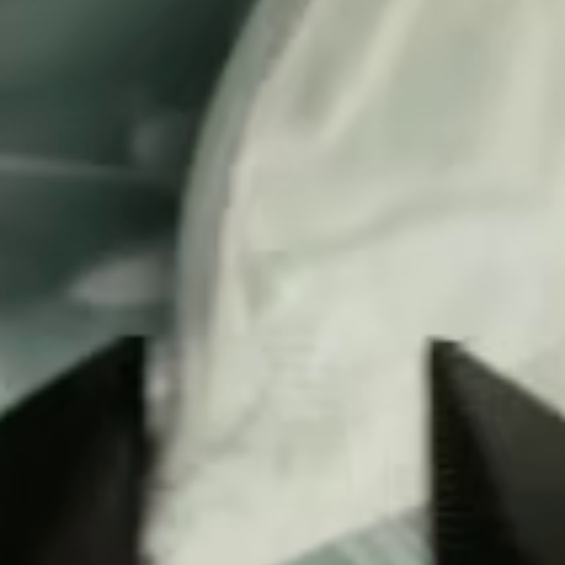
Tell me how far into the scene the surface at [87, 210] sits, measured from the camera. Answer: I'd estimate 17.2 centimeters.
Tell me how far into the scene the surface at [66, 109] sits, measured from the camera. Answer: I'd estimate 16.0 centimeters.
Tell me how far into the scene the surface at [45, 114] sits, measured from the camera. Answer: I'd estimate 15.8 centimeters.
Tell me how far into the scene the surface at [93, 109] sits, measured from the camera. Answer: I'd estimate 16.3 centimeters.
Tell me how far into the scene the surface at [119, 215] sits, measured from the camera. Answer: I'd estimate 17.7 centimeters.
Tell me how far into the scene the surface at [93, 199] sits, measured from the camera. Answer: I'd estimate 17.2 centimeters.
